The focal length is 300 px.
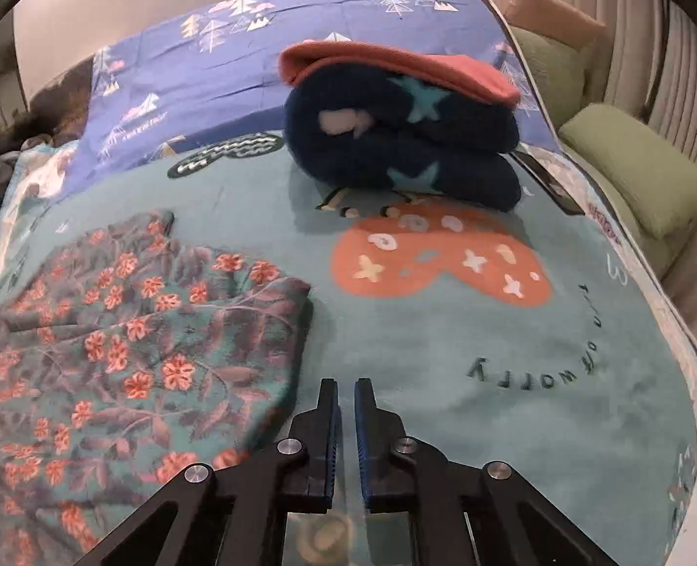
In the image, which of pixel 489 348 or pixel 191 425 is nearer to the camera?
pixel 191 425

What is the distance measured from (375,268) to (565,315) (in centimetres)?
13.2

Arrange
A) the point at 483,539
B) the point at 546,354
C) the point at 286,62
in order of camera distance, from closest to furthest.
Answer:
1. the point at 483,539
2. the point at 546,354
3. the point at 286,62

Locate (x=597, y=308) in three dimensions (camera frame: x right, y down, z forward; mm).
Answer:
(198, 14, 180)

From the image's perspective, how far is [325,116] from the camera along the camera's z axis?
0.193 meters

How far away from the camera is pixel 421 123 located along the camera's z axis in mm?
199

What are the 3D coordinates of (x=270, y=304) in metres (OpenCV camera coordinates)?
(-0.039, 0.010, 0.146)

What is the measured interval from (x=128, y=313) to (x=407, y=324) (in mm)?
171

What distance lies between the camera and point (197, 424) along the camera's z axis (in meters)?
0.110

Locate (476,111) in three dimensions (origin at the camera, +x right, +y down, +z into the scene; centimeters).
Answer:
(9.4, -13.0, 18.4)

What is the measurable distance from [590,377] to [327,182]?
0.759 feet

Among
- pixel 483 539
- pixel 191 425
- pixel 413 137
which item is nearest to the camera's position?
pixel 483 539

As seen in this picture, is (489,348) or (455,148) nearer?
(489,348)

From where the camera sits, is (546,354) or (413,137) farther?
(413,137)

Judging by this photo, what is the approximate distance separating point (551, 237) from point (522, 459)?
218 millimetres

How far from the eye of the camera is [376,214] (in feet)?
0.702

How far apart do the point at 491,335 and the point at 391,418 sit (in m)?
0.084

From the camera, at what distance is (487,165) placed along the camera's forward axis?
217mm

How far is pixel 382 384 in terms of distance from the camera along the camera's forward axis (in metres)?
0.128

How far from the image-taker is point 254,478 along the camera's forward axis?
0.200 ft

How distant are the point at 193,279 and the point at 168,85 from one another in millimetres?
926

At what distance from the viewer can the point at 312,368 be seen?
133 millimetres

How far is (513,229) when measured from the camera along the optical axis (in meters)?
0.220
